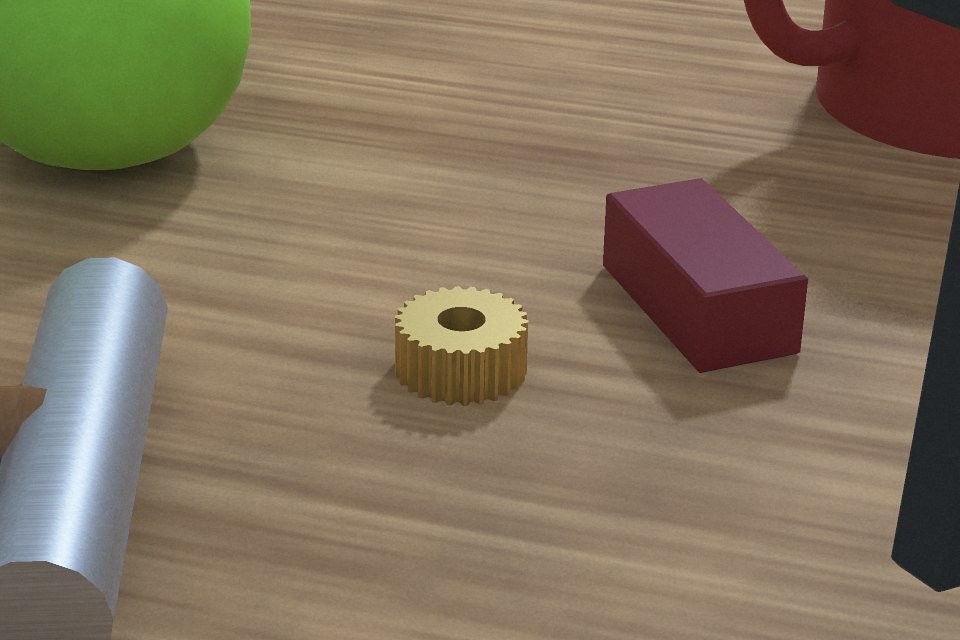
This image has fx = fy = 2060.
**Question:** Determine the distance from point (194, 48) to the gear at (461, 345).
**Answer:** Approximately 12.0 centimetres

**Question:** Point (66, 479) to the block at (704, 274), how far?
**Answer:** Approximately 15.6 centimetres

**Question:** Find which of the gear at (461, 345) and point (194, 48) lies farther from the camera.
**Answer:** Point (194, 48)

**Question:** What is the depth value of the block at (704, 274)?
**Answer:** Approximately 46.1 centimetres

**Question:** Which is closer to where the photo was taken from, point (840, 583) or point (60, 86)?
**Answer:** Point (840, 583)

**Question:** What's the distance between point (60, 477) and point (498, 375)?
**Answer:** Approximately 11.1 centimetres

